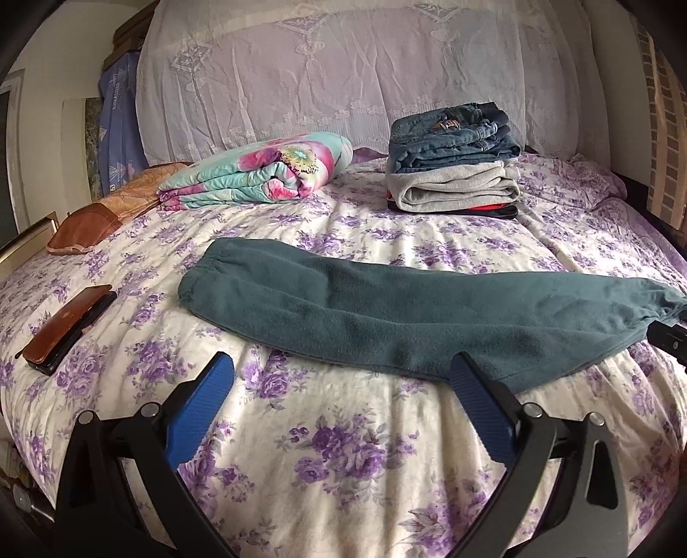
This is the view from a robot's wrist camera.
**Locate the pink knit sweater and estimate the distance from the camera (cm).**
Pink knit sweater not visible.

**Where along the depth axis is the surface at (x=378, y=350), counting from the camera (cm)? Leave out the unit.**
16.0

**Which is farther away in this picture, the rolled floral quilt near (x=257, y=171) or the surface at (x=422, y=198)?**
rolled floral quilt near (x=257, y=171)

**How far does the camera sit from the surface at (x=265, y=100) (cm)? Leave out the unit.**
72.5

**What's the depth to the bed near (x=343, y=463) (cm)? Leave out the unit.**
11.1

